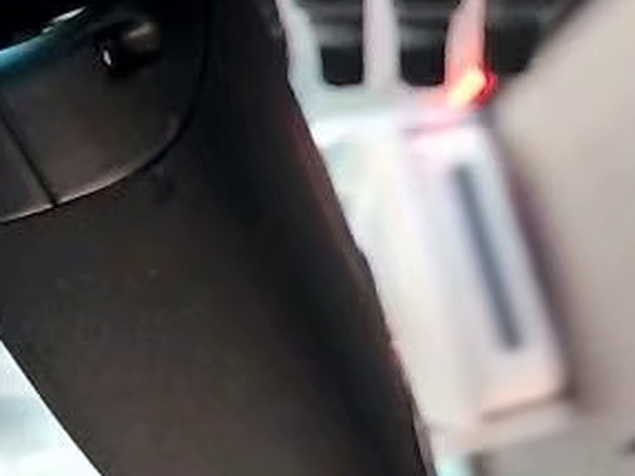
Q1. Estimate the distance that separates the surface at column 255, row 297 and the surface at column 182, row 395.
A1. 0.014 metres

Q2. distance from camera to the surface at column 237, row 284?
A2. 0.070 metres

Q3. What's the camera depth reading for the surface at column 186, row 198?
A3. 0.062 metres

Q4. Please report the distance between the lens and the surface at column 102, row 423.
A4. 0.079 metres

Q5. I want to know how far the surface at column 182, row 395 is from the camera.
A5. 0.076 metres

